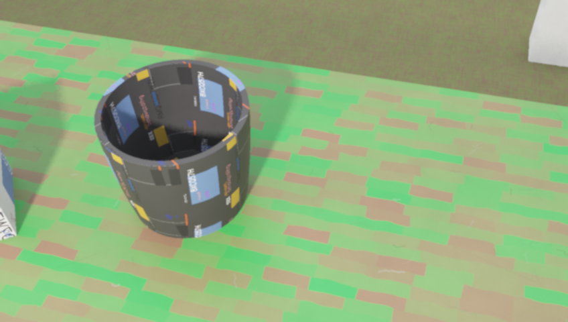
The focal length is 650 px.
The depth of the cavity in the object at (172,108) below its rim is 7 centimeters.
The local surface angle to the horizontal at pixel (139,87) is 88 degrees.
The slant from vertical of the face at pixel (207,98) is 4 degrees.
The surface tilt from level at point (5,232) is 90 degrees.
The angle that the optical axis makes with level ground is 48 degrees.
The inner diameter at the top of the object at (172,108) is 8 centimeters.
